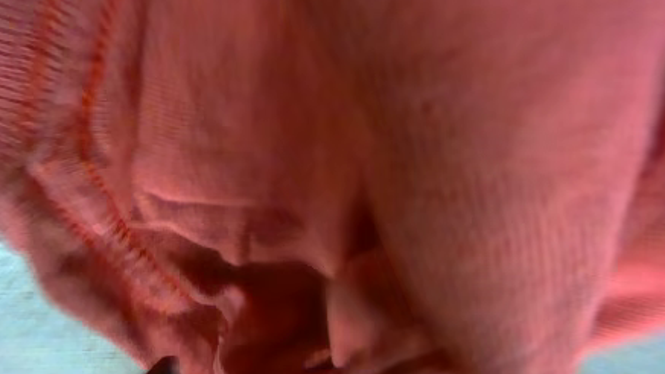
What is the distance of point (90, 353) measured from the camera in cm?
12.4

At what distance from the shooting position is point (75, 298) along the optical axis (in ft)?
0.327

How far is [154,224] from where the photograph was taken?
8.9cm

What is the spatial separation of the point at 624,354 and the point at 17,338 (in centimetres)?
16.9

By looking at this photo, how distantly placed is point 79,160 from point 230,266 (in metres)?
0.034

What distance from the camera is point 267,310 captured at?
9.8 centimetres

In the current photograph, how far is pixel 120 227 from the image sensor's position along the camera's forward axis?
8.9 centimetres

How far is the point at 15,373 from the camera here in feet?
0.419

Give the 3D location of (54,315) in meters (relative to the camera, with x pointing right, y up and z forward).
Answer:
(-0.067, -0.031, 0.111)

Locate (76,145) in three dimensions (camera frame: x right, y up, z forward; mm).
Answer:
(-42, 7, 78)

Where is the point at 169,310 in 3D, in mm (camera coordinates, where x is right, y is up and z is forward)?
(-35, -27, 102)

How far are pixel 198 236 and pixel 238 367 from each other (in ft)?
0.102

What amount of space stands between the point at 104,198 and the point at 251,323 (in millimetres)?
38

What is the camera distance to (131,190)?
8.4cm

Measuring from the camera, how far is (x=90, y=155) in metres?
0.079

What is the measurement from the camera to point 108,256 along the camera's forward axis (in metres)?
0.094

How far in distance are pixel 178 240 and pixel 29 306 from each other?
4.9cm
